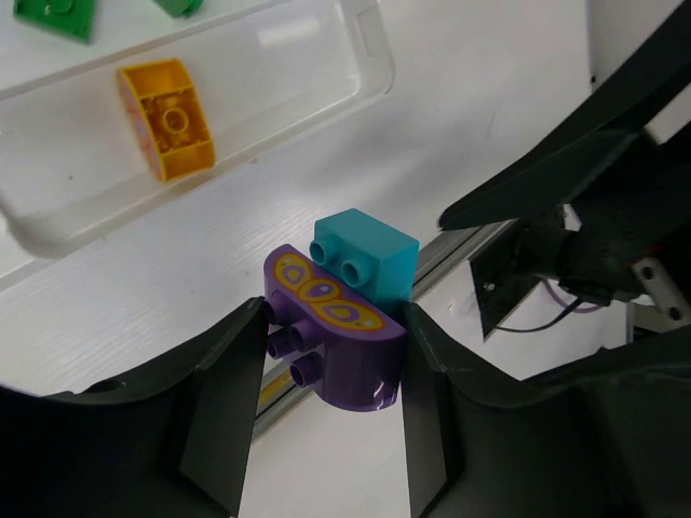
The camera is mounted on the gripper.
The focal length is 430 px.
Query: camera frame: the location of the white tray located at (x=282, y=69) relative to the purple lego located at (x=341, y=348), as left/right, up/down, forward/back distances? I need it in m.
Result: 0.044 left / 0.163 up / 0.178 forward
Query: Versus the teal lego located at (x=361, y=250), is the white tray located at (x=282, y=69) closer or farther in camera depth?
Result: farther
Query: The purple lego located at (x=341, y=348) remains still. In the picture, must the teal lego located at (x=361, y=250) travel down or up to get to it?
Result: down
